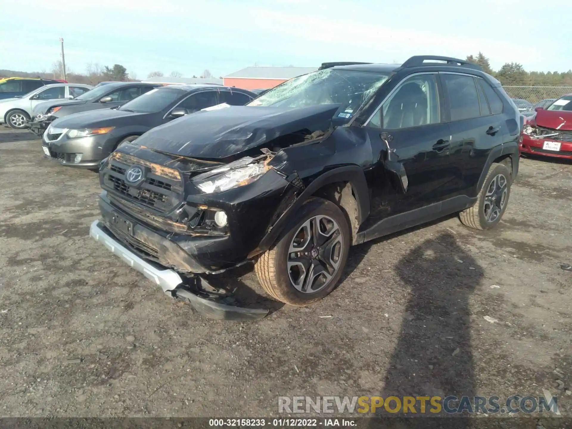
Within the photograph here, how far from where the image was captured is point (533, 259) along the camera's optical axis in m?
4.46

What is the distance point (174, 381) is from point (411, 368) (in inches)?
57.3

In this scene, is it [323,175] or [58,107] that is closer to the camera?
[323,175]

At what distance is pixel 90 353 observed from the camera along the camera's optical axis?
8.98 ft

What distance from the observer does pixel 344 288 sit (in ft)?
12.0

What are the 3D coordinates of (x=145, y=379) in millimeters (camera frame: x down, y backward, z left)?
(969, -2525, 826)

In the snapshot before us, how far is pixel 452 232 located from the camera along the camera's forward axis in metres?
5.11

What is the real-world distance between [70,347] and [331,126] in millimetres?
2412

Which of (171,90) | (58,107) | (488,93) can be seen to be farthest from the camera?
(58,107)

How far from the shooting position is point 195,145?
302 cm

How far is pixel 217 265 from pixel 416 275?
6.69 ft

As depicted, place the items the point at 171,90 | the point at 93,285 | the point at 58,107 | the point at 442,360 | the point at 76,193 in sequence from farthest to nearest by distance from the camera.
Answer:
the point at 58,107 → the point at 171,90 → the point at 76,193 → the point at 93,285 → the point at 442,360

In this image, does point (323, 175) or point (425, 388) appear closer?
point (425, 388)

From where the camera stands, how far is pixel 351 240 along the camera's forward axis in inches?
140

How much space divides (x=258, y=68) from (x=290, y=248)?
6037 centimetres

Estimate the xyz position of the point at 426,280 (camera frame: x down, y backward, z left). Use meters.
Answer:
(0.59, -3.86, -1.26)

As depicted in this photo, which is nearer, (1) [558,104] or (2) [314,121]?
(2) [314,121]

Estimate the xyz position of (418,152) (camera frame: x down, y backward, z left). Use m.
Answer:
(-0.54, -3.81, -1.17)

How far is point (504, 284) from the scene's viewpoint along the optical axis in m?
3.85

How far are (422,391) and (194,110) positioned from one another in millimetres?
6596

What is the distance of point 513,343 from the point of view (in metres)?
2.98

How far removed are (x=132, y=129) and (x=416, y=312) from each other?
5508 millimetres

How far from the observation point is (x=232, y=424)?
225 cm
